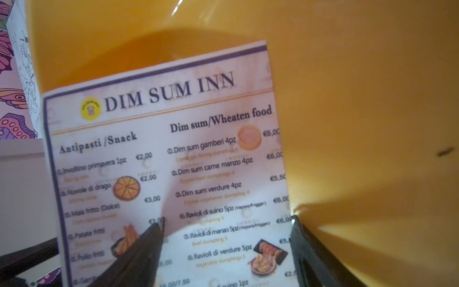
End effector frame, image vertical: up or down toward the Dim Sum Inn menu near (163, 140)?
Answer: Move up in the image.
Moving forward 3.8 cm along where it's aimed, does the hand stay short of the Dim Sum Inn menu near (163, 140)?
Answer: nope
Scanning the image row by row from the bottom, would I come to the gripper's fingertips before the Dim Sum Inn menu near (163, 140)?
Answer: Yep.
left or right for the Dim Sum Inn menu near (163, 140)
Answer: My answer: left.
